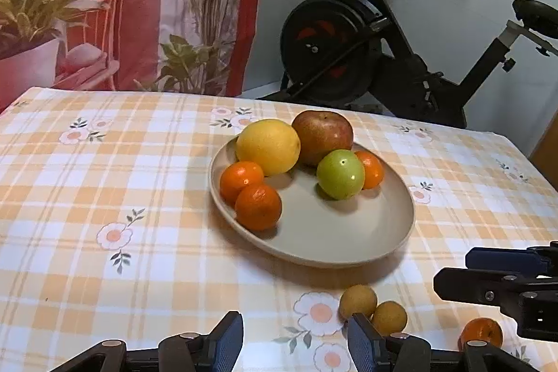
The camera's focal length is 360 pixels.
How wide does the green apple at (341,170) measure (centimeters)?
Around 4 cm, I'd say.
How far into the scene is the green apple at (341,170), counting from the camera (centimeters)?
About 32 cm from the camera.
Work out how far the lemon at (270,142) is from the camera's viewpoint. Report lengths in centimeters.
The camera is 32 cm from the lemon at (270,142).
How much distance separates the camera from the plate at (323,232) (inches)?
The plate at (323,232) sits about 12 in away.
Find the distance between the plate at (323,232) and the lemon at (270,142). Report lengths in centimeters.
My estimate is 10 cm.
